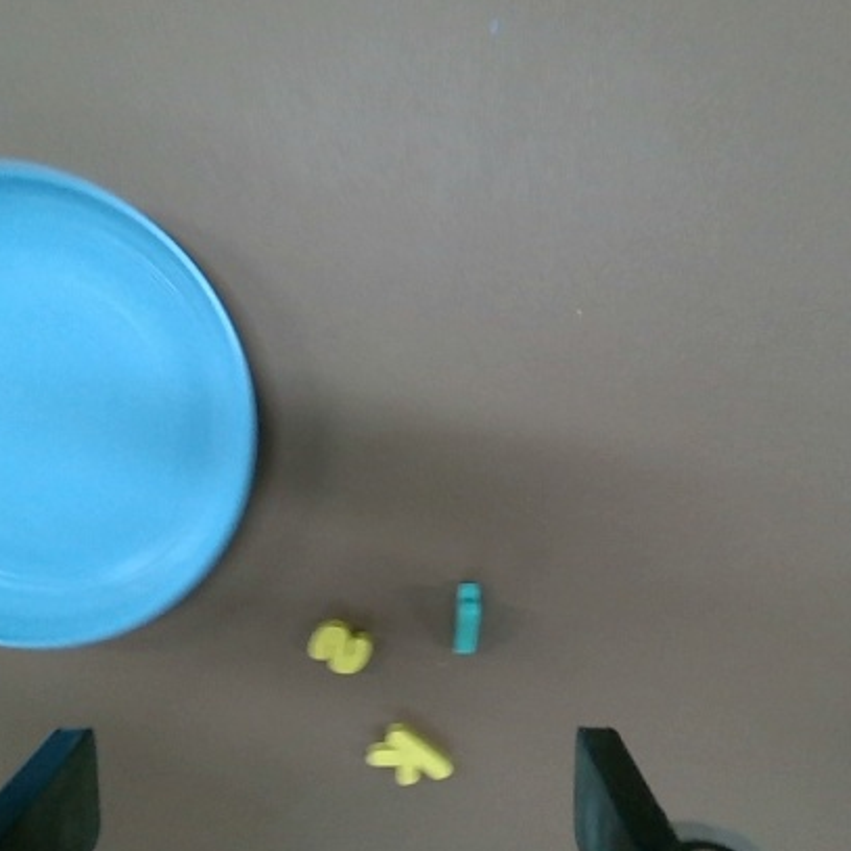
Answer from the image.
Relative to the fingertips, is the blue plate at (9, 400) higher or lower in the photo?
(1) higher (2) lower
(1) higher
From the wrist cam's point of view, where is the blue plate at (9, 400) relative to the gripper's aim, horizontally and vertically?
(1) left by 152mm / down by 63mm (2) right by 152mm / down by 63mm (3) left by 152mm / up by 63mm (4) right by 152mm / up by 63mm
(3) left by 152mm / up by 63mm
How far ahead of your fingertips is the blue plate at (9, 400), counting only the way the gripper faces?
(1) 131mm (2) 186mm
(2) 186mm
